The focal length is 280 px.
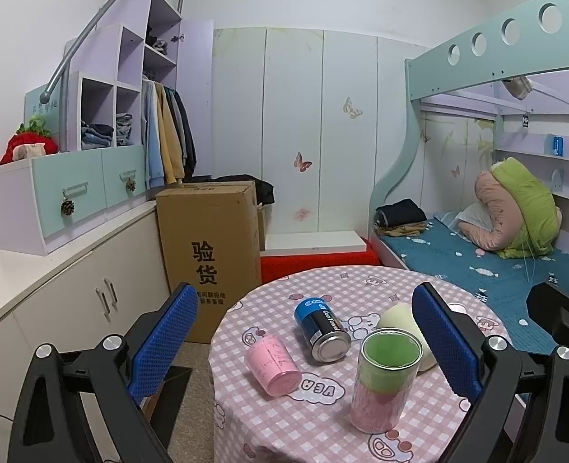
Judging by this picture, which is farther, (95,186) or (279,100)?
(279,100)

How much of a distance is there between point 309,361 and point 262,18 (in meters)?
2.029

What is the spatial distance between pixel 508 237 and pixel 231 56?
209.7 cm

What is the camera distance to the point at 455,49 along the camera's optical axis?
1.057 meters

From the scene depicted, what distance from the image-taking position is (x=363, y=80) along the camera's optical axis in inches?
65.03

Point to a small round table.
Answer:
(286,449)

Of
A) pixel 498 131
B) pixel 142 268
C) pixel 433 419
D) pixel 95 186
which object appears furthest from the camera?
pixel 498 131

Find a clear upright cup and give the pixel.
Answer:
(383, 379)

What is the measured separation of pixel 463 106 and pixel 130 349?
2.319m

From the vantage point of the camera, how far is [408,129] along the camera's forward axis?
5.672ft

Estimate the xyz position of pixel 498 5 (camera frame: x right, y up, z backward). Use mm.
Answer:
(1829, 1914, -1213)

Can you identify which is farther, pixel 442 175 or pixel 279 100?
pixel 442 175

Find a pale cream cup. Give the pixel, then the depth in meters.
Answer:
(399, 318), 0.393 meters

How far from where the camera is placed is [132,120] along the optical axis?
116.4cm

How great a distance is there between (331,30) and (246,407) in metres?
2.063

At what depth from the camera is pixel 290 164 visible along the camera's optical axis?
1.830 m

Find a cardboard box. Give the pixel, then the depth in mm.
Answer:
(209,250), 1238 mm

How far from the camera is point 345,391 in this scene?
1.132ft

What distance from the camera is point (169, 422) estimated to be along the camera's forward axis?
35.10 inches

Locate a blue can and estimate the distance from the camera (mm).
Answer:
[321,329], 401 mm

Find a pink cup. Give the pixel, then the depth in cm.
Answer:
(272,366), 33.7 cm

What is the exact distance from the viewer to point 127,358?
6.9 cm

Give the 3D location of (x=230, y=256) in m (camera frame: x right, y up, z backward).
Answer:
(-0.249, -0.116, -1.252)
